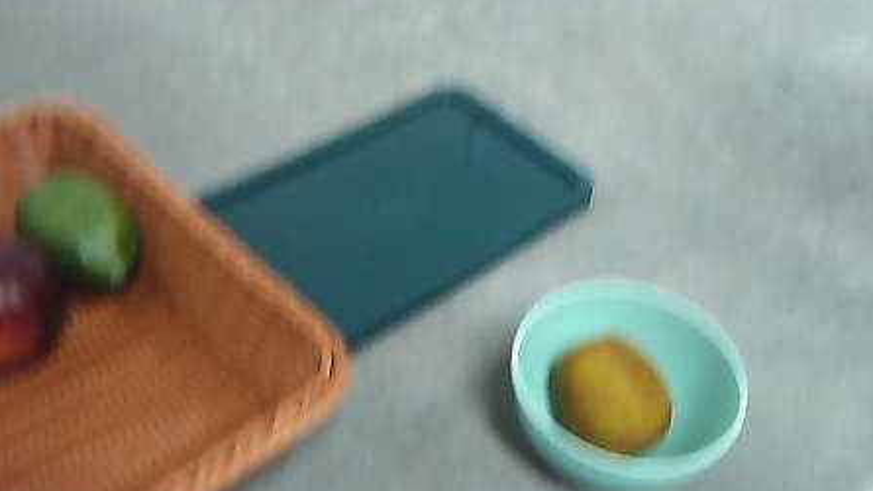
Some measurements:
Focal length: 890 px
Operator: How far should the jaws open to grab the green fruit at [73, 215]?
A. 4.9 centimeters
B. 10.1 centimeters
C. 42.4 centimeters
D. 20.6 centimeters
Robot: A
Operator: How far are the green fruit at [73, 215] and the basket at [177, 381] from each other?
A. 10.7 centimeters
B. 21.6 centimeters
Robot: A
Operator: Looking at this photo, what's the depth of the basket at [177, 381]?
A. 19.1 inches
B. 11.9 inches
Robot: A
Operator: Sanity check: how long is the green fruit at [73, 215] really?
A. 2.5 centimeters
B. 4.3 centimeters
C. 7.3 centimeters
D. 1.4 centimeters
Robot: C
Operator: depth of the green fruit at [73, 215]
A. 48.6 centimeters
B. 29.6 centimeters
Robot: A
